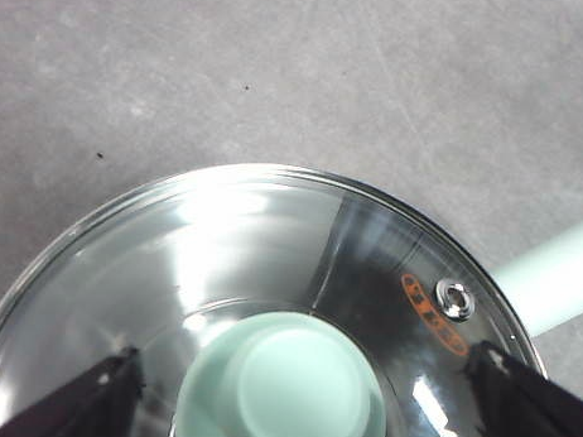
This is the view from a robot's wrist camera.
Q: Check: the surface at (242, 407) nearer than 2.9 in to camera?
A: No.
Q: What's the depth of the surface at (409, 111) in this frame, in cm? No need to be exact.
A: 39 cm, roughly.
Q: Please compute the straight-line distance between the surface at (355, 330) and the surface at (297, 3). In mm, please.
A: The distance is about 310 mm.
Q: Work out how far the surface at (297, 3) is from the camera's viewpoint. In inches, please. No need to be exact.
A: 17 in.
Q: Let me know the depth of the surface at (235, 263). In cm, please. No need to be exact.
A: Maybe 18 cm.
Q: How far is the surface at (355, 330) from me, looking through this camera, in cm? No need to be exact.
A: 18 cm or so.
